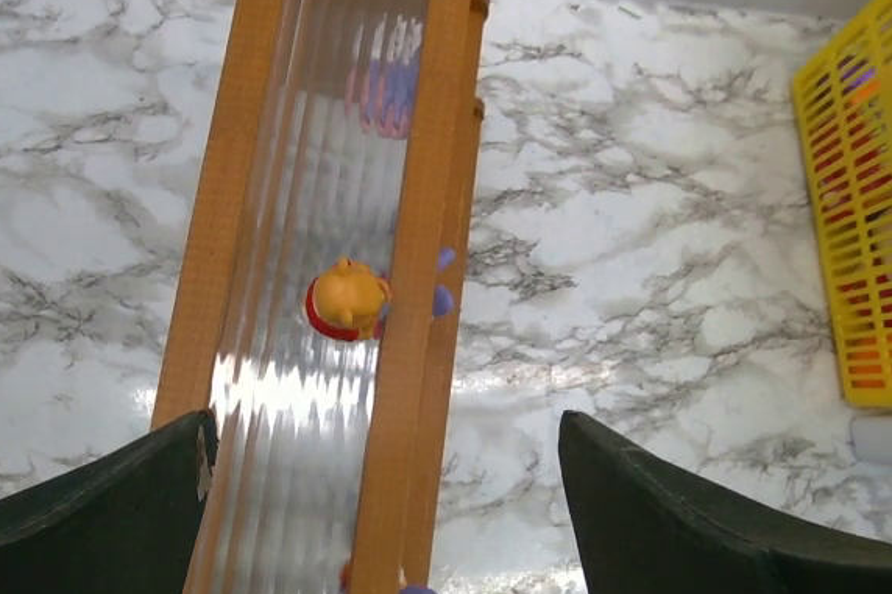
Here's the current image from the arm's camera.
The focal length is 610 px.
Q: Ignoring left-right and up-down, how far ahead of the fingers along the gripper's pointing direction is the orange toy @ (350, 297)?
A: Close to 2.8 inches.
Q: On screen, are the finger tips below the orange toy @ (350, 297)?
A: Yes.
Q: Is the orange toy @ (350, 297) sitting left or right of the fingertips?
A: It's left for the orange toy @ (350, 297).
